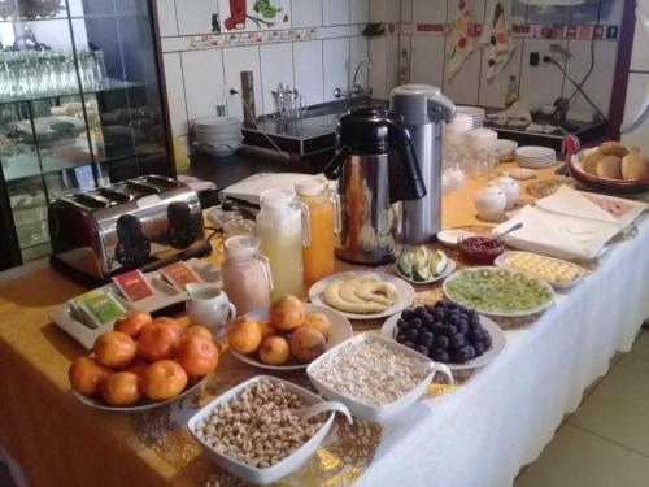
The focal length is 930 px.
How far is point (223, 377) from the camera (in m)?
1.60
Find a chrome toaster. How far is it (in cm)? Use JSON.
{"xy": [125, 227], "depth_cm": 188.5}
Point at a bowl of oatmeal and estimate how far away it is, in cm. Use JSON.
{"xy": [374, 375], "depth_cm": 152.0}
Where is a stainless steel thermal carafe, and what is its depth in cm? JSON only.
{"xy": [428, 155], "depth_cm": 205.2}
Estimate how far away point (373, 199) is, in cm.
192.4
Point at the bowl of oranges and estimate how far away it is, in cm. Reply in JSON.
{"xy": [143, 364], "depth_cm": 153.0}
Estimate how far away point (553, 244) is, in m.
1.99
